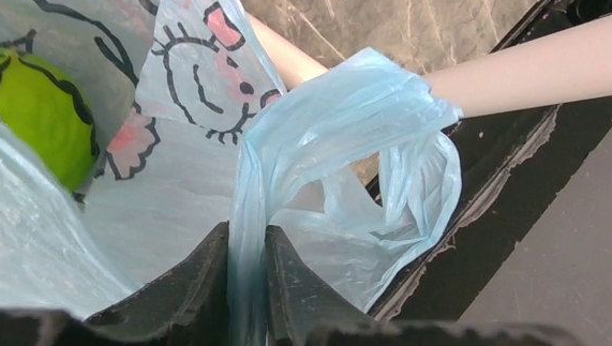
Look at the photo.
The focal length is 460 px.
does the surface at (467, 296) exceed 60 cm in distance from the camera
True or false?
False

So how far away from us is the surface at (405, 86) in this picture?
14.6 cm

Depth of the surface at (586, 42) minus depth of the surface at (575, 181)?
-25.0 cm

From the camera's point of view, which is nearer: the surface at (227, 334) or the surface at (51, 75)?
The surface at (227, 334)

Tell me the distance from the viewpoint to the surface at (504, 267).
37.8 cm

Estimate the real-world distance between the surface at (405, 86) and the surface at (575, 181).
32.1 cm

